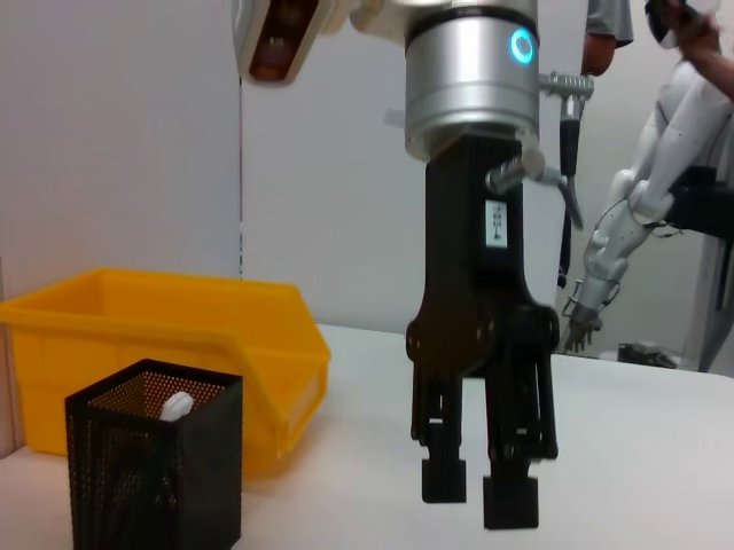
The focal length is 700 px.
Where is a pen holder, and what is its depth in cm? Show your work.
Pixel: (154, 464)
Opposite edges: (68, 454), (242, 454)
Apparent size = 242 − 68 = 174 px
Physical size ≈ 9.8 cm
Depth = focal length × physical size / apparent size = 700 × 9.8 / 174 = 39.4 cm
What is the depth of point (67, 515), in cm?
46.8
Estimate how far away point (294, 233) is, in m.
0.891
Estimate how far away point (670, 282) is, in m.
2.491
